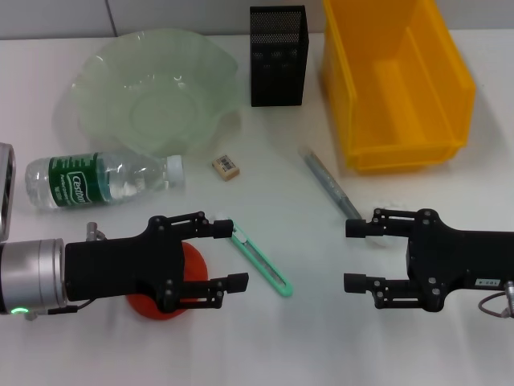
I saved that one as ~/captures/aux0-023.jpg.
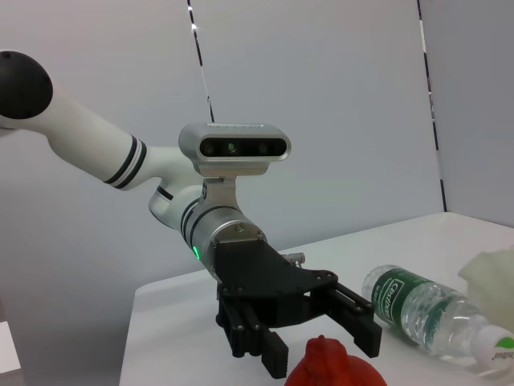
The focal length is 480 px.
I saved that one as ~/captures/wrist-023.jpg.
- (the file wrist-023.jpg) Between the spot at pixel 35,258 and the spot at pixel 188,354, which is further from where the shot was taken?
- The spot at pixel 35,258, I'd say.
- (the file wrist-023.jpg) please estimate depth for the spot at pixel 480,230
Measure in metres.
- I'd estimate 0.786 meters.
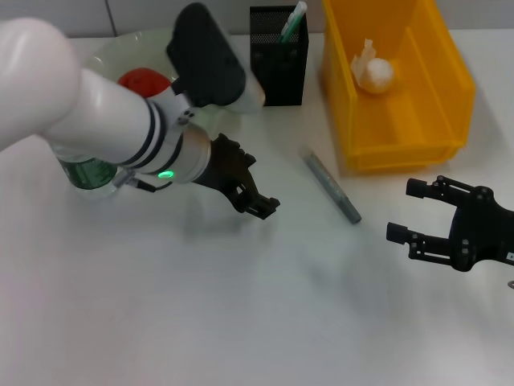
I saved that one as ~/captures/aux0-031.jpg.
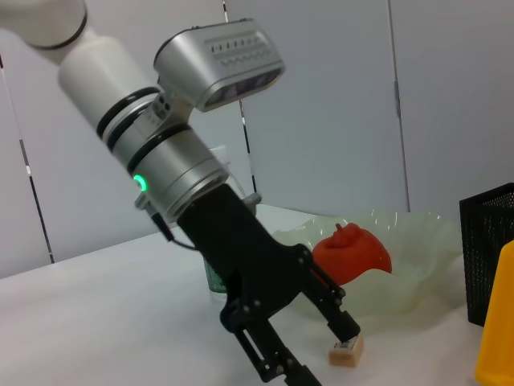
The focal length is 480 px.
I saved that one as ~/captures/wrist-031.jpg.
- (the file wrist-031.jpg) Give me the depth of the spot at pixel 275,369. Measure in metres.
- Somewhere near 0.306 meters.
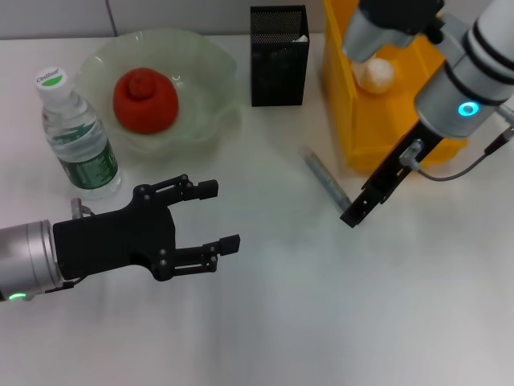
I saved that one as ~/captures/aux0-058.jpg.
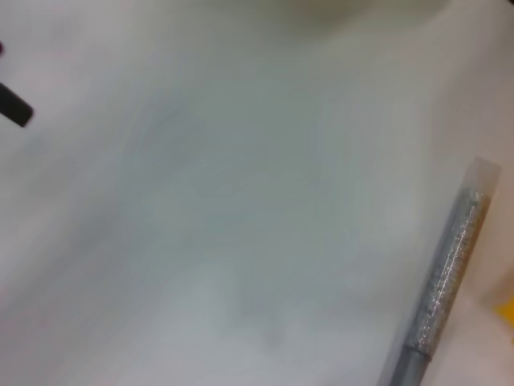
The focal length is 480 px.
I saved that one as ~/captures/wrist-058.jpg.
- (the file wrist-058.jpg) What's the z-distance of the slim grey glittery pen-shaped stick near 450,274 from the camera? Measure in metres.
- The depth is 0.230 meters.
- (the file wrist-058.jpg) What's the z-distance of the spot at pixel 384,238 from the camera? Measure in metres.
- About 0.247 meters from the camera.
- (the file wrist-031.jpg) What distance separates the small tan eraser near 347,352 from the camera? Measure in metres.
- 0.392 meters.
